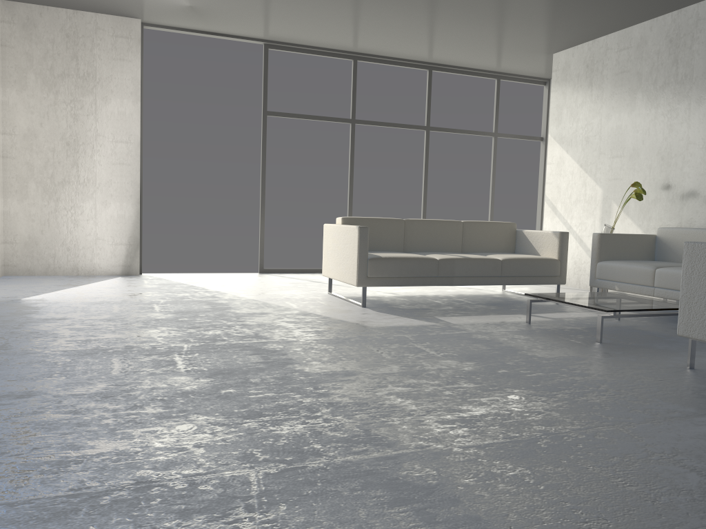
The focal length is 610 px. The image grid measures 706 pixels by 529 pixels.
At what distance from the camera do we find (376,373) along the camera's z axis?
258 centimetres

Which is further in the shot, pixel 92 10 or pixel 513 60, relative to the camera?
pixel 513 60

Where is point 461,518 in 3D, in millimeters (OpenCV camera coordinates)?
(240, 560, 1349)

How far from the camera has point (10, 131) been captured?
18.4ft

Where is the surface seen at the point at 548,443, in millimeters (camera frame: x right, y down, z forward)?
(582, 535, 1822)

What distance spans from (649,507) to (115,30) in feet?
19.8

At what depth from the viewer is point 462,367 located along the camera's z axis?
108 inches

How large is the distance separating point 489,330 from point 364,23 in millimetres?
3524

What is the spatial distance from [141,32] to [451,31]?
305 cm

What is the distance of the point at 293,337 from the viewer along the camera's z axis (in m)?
3.29

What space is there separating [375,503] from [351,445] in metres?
0.35

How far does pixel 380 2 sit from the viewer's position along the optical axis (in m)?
5.25

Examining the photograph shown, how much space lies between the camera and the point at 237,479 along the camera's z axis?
1.51 meters

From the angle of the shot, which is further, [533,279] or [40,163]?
[40,163]

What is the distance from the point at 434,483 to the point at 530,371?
4.31ft

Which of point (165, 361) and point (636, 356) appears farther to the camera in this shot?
point (636, 356)

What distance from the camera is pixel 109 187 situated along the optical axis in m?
5.95

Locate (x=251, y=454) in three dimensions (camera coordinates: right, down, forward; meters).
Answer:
(-0.28, 0.52, 1.67)

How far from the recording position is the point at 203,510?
4.41ft

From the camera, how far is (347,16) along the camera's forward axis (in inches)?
223

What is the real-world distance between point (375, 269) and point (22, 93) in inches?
149

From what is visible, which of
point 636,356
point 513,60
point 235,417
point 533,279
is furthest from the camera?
point 513,60

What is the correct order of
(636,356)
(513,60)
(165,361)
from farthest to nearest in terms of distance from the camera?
(513,60)
(636,356)
(165,361)
